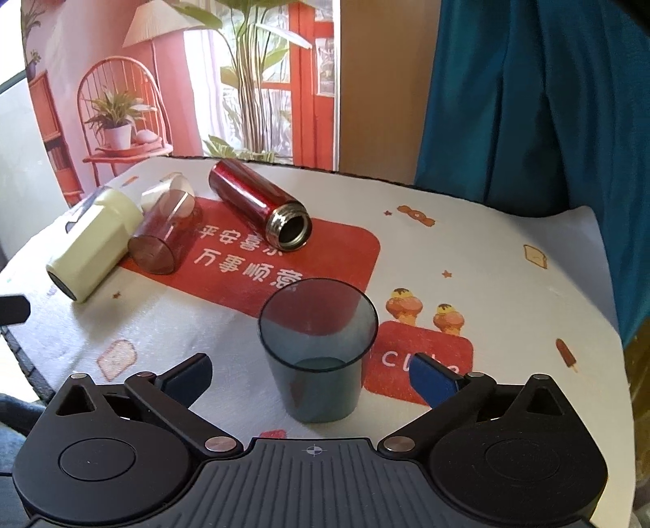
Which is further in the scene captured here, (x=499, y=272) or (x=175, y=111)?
(x=175, y=111)

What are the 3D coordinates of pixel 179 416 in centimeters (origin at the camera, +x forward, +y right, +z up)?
(6.7, -3.4, -3.3)

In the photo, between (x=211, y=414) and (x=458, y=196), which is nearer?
(x=211, y=414)

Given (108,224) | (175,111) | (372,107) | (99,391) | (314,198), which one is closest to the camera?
(99,391)

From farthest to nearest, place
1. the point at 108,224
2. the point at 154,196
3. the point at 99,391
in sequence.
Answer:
1. the point at 154,196
2. the point at 108,224
3. the point at 99,391

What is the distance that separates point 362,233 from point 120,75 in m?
0.864

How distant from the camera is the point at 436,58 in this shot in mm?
307

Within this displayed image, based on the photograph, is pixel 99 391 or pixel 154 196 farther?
pixel 154 196

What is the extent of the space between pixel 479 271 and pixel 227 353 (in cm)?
29.0

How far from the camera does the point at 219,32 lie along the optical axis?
1.679ft

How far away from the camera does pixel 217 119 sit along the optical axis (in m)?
0.692

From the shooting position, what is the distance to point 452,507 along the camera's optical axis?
0.037 metres

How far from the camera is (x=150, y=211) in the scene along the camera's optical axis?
1.060 ft

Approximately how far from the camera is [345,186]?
0.466 metres

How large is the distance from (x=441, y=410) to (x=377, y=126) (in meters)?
0.601

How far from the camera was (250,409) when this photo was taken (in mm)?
220

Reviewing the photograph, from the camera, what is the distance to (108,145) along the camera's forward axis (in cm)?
78.4

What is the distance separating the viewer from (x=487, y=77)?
0.281 meters

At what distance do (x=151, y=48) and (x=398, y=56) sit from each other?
0.641 metres

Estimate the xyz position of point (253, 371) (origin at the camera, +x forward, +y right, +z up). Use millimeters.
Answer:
(245, -51, -72)

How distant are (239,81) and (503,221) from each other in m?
0.654

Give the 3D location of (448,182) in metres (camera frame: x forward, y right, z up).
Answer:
(0.449, 0.222, 0.169)

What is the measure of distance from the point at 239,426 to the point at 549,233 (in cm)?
49.1
